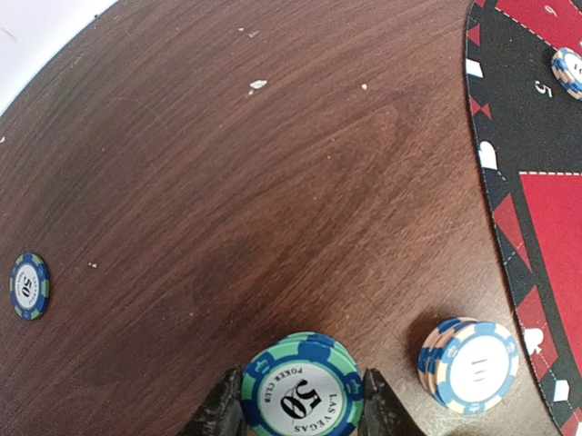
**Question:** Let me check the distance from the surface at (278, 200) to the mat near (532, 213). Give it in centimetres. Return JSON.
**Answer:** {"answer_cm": 12.8}

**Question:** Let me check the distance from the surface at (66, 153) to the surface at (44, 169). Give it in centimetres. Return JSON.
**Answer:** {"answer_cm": 2.2}

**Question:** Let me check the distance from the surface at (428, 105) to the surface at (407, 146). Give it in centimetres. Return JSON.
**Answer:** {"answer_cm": 2.9}

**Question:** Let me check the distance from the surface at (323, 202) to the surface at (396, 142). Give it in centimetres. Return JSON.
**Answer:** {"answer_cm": 4.6}

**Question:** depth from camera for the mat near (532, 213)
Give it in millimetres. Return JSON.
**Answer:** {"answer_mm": 125}

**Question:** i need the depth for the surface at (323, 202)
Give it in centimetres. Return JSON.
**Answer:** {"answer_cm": 13.4}

